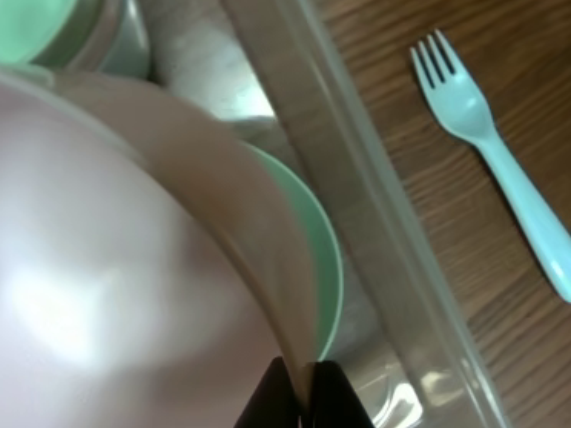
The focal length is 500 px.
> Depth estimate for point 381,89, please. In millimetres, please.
I'd say 239 millimetres.
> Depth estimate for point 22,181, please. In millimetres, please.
I'd say 122 millimetres.
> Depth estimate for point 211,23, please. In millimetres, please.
I'd say 230 millimetres.
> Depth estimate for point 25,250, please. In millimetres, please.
I'd say 132 millimetres.
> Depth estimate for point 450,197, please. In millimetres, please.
I'd say 247 millimetres.
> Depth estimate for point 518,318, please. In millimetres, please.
I'd say 257 millimetres.
